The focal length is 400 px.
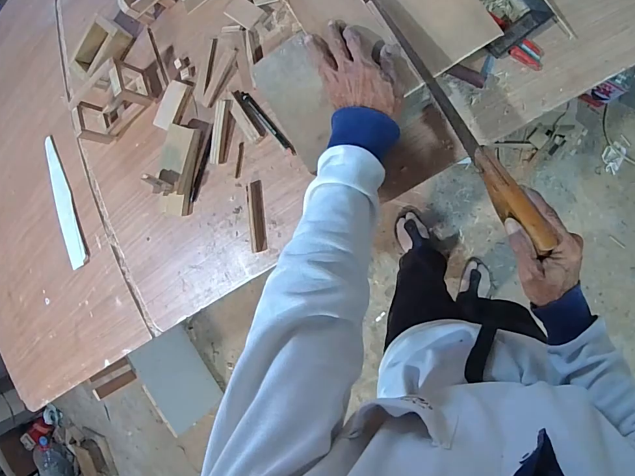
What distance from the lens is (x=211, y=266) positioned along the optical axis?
0.63 meters

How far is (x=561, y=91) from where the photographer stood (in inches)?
17.53

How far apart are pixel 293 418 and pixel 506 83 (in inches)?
18.83

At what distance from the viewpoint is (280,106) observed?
52.4 centimetres

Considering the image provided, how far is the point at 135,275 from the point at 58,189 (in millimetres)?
300

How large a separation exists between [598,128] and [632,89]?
219 millimetres

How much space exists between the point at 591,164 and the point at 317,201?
1.13 meters

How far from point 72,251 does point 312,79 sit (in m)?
0.61

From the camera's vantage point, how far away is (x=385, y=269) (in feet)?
4.24

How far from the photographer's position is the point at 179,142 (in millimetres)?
599

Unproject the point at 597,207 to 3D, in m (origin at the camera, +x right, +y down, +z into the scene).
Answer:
(0.927, -0.095, 1.096)

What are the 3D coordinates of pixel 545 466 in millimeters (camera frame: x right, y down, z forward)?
(139, 152, 197)

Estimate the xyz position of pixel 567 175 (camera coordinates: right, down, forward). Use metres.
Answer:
(0.811, -0.202, 1.111)

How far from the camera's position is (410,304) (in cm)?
77.3

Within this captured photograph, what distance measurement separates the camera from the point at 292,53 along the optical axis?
1.708 ft

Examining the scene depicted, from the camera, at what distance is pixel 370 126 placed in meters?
0.45

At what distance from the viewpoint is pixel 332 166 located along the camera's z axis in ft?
1.42

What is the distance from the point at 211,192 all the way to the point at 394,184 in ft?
0.95
